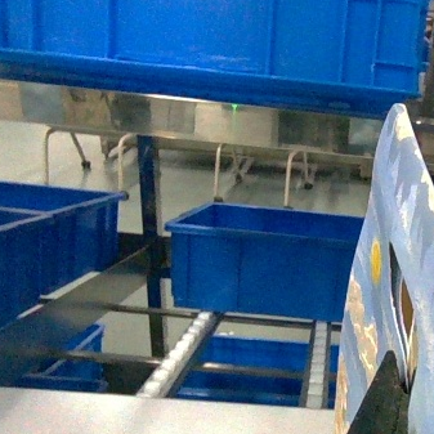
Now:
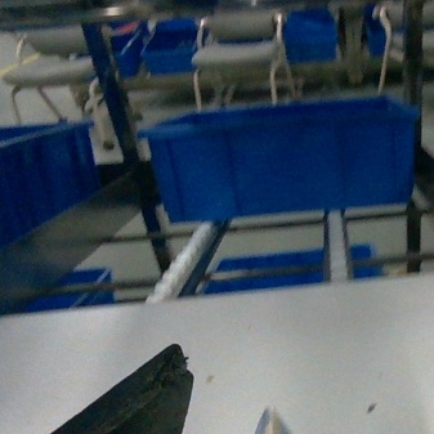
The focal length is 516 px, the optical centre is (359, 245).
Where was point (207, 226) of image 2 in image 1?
[207, 315]
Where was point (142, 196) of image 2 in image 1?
[151, 267]
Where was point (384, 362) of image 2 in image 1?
out of view
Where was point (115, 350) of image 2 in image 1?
out of view
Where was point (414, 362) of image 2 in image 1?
out of view
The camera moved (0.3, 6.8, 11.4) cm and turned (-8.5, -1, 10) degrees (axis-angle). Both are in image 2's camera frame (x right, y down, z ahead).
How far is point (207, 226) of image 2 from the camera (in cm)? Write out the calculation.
Match in image 1: (207, 315)
Lens distortion: small
Without the rotation = (207, 315) rotated by (8.5, 1, -10) degrees = (226, 262)
Disparity in y = 262 - 226 = 36 px
Pixels from centre = 262 - 245 = 17 px
Depth = (focal length * move down - pixels from centre * move ahead) / disparity = (516 * 6.8 - 17 * 11.4) / 36 = (3508.8 - 193.8) / 36 = 3315 / 36 = 92.1 cm
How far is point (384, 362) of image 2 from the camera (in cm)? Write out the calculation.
Match in image 1: out of view, so can't triangulate
Depth by eye: about 41.6 cm
